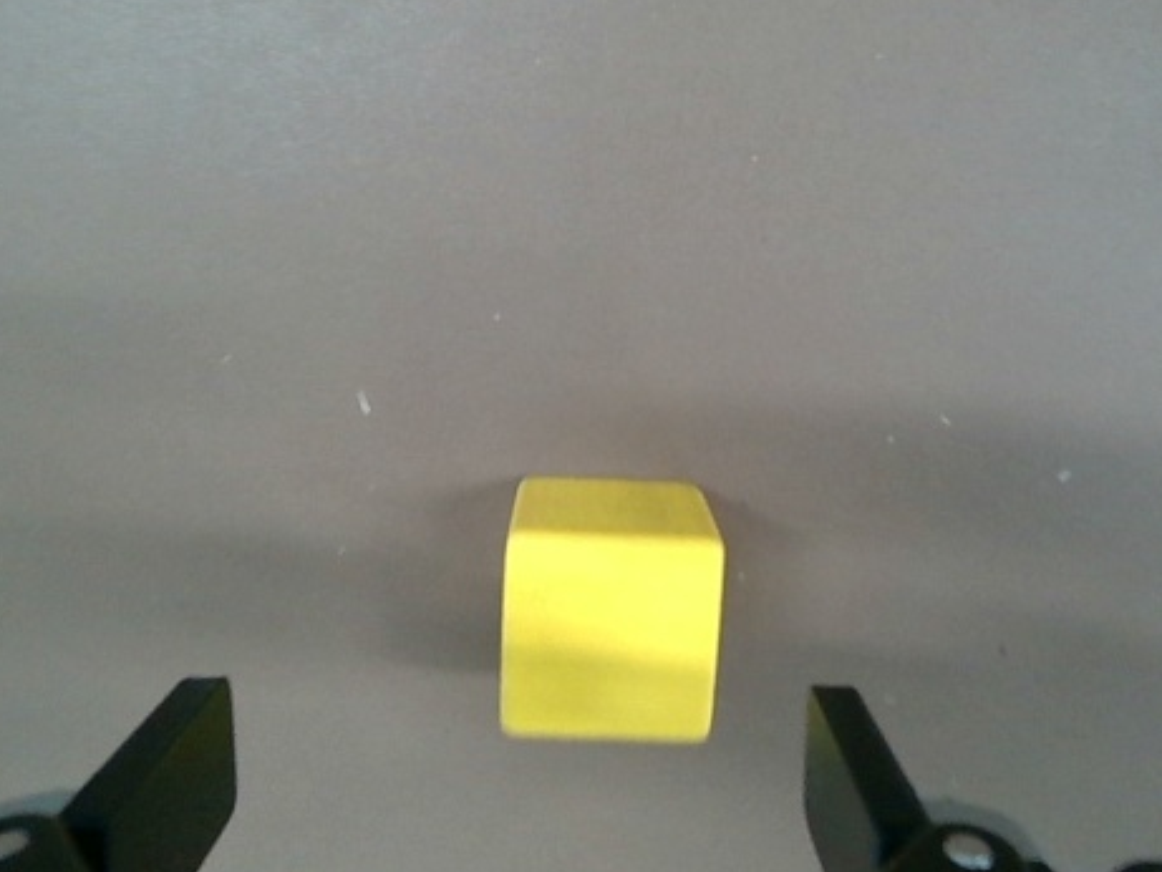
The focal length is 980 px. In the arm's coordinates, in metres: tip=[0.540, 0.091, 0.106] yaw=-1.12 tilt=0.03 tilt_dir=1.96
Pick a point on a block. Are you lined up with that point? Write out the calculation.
Block: pixel (613, 563)
Spot straight below the gripper: (551, 588)
Error right in the image ≈ 0.014 m
Error up in the image ≈ 0.006 m
Image right, in the arm's axes = (cos(yaw), sin(yaw)) = (cos(-1.12), sin(-1.12)) = (0.436, -0.900)
Image up, in the arm's axes = (-sin(yaw), cos(yaw)) = (0.900, 0.436)
Move = error right × image right + error up × image up = 0.014 × (0.436, -0.900) + 0.006 × (0.900, 0.436) = (0.012, -0.010) m
Target = tip + move = (0.540, 0.091) + (0.012, -0.010) = (0.552, 0.081) m
Distance to move = √(0.012² + (-0.010)²) = 0.016 m
Lined up (within 0.02 m)? 0.016 < 0.02, so yes
